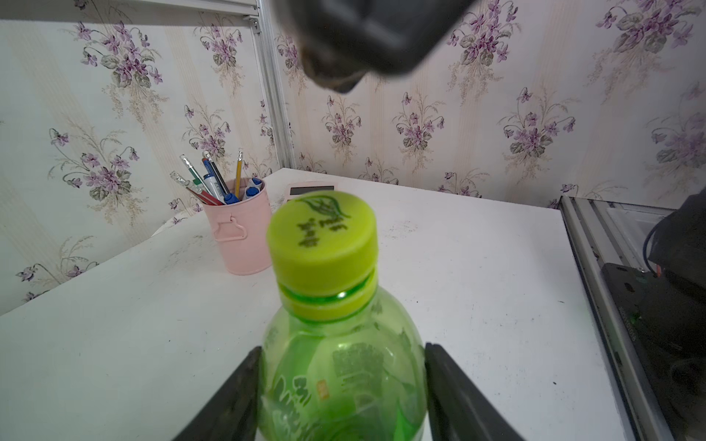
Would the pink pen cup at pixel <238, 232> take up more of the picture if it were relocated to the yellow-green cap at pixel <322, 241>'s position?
yes
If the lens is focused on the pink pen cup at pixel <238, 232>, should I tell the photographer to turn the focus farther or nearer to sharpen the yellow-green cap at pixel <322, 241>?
nearer
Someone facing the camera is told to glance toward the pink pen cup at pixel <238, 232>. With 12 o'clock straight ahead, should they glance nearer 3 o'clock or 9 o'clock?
3 o'clock
